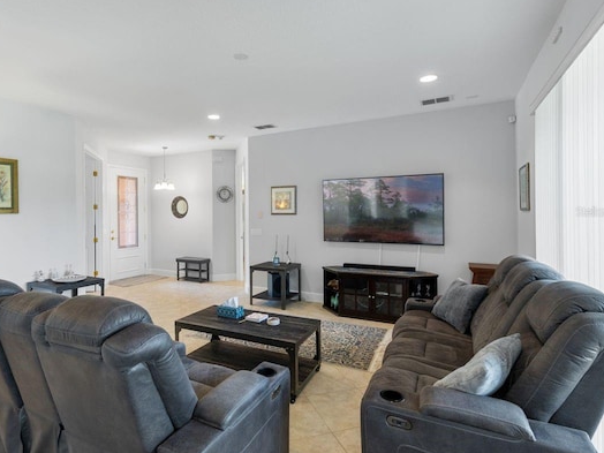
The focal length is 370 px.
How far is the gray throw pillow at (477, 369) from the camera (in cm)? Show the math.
Endpoints: (445, 388), (519, 334)
Actual size: about 40.1 cm
Size in pixels = sqrt((519 - 445)^2 + (388 - 334)^2) = 92 px
Depth = focal length * actual size / size in pixels = 370 * 40.1 / 92 = 161.3 cm
